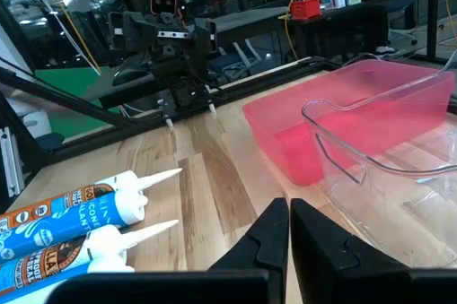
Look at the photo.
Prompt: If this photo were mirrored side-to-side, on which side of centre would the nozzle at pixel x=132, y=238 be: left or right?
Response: right

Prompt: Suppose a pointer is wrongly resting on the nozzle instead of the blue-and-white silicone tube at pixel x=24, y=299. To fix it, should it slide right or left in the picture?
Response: left

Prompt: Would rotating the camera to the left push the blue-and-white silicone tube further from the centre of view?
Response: no

